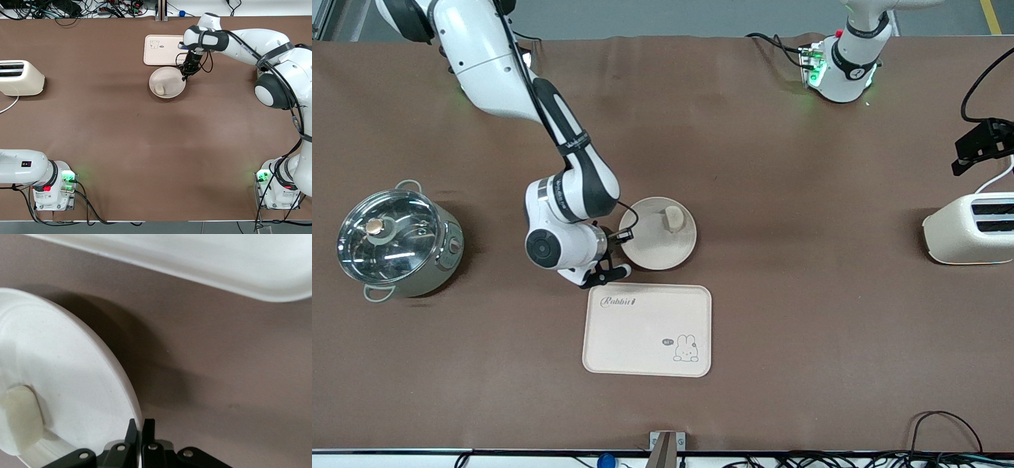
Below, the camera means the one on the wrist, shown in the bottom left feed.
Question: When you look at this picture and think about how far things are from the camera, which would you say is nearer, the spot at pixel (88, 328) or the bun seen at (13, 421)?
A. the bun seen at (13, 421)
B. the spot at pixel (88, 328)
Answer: B.

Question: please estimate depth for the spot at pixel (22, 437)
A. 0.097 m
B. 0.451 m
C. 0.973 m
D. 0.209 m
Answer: D.

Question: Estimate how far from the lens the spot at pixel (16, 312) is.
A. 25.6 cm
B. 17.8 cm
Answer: B.

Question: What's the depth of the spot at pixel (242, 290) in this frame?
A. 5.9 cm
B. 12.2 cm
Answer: B.

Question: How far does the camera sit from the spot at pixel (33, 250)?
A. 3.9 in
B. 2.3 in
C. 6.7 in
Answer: C.

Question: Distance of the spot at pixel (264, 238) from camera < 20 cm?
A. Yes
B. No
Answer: A.

